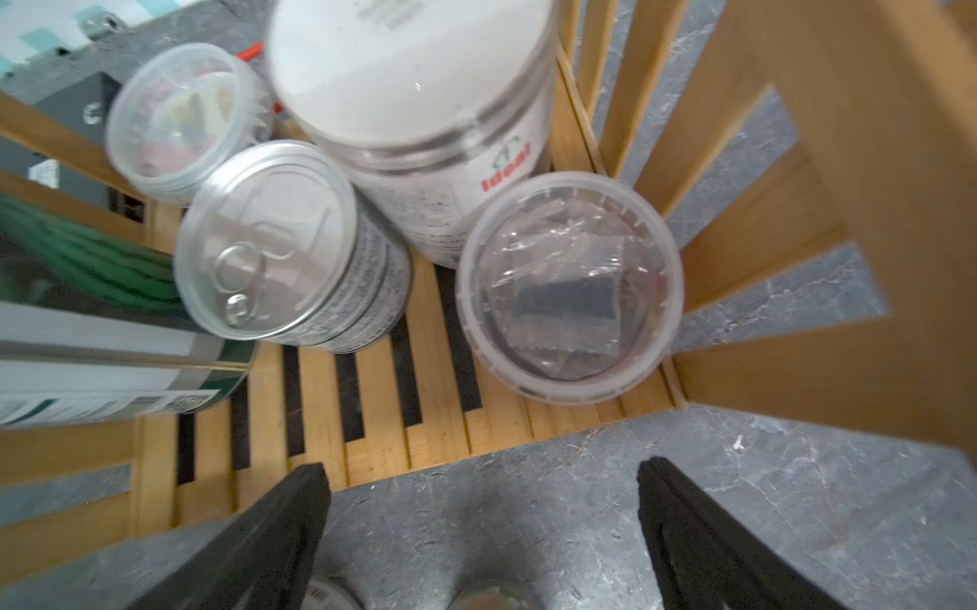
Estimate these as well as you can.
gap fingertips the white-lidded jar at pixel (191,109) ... 201 millimeters
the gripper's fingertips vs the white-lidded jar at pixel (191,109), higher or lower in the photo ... lower
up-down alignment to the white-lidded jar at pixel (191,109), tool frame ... up 90 millimeters
